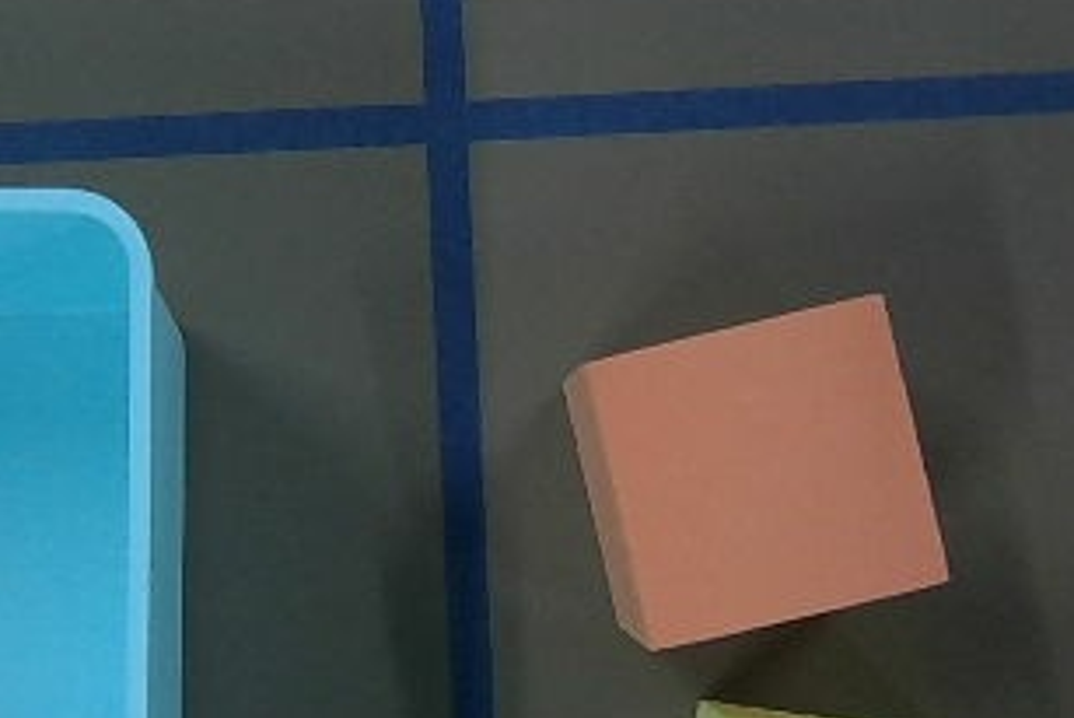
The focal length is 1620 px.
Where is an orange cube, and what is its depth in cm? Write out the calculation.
Location: (757, 485)
Endpoints: (721, 330), (788, 616)
Span in pixels = √((788 − 721)² + (616 − 330)²) = 294 px
Real span ≈ 6.0 cm
Depth = focal length × real span / span in pixels = 1620 × 6.0 / 294 = 33.1 cm
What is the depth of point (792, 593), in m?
0.330
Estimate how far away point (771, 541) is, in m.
0.331
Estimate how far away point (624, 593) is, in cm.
35.9
